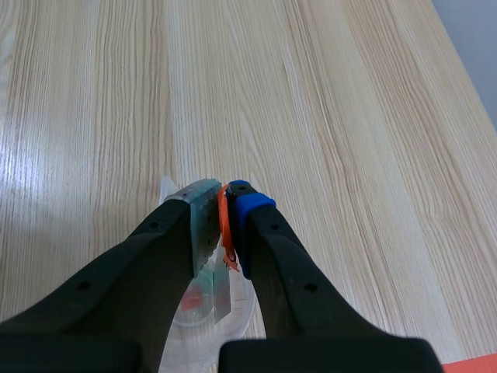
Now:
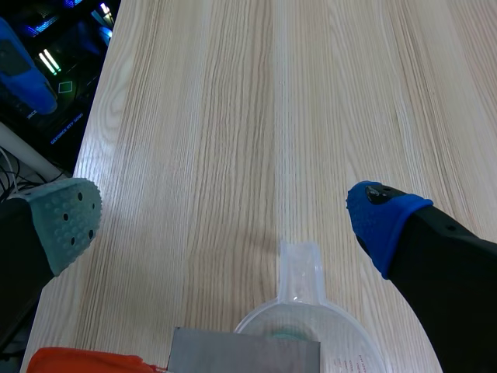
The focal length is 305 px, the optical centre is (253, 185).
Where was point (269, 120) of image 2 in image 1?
[163, 80]
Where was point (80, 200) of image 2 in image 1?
on the gripper
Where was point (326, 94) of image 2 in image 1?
[218, 52]
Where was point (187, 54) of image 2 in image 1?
[75, 21]
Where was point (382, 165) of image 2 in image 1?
[272, 112]
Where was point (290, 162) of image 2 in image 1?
[187, 117]
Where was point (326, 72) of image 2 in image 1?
[217, 32]
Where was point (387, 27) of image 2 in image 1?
out of view
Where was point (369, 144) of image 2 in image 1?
[260, 94]
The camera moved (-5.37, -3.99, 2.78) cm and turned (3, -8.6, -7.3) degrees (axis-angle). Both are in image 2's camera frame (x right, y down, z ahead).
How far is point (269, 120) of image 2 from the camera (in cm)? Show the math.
In image 1: (163, 80)
Lens distortion: small
With the camera's turn undone = (163, 80) rotated by (-3, 8.6, 7.3) degrees = (224, 93)
Shift in x = 224 − 269 = -45 px
Pixels from centre = 224 − 253 = -29 px
Depth = (focal length × move right − pixels from centre × move ahead) / shift = (305 × (-5.37) − (-29) × 2.78) / (-45) = (-1637.85 − (-80.62)) / (-45) = -1557.23 / (-45) = 34.6 cm
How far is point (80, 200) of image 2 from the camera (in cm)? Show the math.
In image 1: it moves with the camera, so can't triangulate
Depth ≈ 10.1 cm
